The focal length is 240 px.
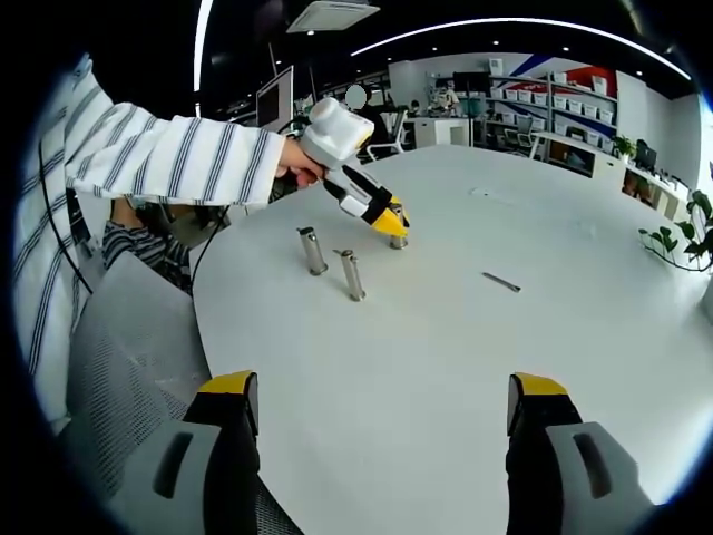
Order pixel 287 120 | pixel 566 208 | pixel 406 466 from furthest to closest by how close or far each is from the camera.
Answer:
1. pixel 287 120
2. pixel 566 208
3. pixel 406 466

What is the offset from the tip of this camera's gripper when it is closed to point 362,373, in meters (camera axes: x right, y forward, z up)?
(-0.012, 0.074, -0.028)

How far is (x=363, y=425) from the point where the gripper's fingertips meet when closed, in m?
0.070

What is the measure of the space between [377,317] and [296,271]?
154 mm

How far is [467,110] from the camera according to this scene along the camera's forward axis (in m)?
3.262

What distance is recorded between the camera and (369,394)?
0.601 ft

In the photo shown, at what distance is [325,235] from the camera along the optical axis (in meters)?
0.410

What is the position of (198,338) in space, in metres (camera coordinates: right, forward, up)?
(-0.265, 0.282, -0.099)

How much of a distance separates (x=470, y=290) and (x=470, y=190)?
0.340 m

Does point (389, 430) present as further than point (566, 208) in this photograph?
No

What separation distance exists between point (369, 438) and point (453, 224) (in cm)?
34.1

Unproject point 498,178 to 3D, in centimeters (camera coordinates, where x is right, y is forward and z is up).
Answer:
(35.2, 55.2, 26.3)

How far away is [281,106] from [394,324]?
798 millimetres

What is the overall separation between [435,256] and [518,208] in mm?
251

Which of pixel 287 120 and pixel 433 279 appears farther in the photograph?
pixel 287 120

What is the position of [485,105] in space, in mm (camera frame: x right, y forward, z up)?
(2583, 3905, 3829)

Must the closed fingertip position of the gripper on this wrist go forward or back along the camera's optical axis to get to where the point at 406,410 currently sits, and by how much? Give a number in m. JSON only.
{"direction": "forward", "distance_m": 0.041}

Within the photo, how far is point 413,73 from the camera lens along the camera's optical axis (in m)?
4.141

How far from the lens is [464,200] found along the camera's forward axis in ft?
1.483

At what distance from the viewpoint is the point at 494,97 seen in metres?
3.649

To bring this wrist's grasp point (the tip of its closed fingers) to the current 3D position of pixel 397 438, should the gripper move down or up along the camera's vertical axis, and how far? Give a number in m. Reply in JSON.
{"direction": "down", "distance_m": 0.065}

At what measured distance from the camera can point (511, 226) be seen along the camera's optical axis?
1.153ft

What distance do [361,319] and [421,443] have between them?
0.469ft

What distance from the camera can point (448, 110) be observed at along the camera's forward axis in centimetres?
363.2

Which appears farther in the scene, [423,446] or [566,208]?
[566,208]

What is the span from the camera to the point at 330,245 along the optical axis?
1.250 feet

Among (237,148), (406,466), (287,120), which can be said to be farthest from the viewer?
(287,120)
